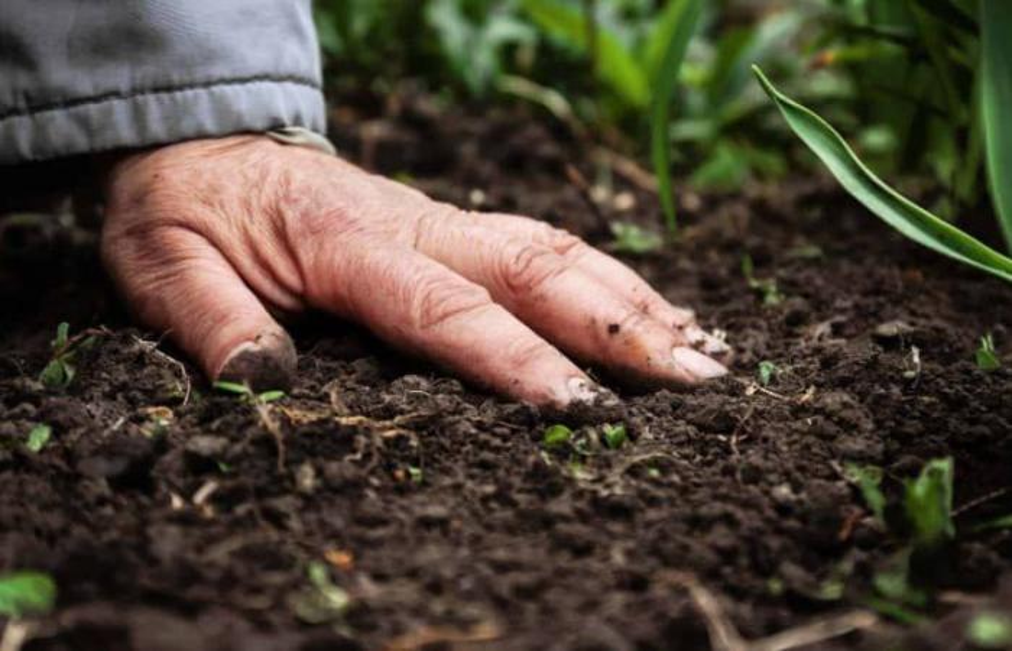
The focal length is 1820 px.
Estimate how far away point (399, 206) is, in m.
0.582
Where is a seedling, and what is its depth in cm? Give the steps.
Pixel: (915, 530)
Opposite edges: (898, 619), (928, 462)
Size in the image = sqrt((928 - 898)**2 + (619 - 462)**2) = 160 px
Real size ~ 4.0 cm
Distance from the camera = focal length * real size / size in the image = 1820 * 4.0 / 160 = 45.5 cm
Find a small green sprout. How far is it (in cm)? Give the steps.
Pixel: (931, 504)
Opposite edges: (927, 546), (934, 459)
Size in the image = sqrt((934 - 927)**2 + (546 - 459)**2) = 87 px
Real size ~ 2.2 cm
Distance from the camera = focal length * real size / size in the image = 1820 * 2.2 / 87 = 46.0 cm
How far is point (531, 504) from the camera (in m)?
0.477
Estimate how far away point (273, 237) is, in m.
0.574
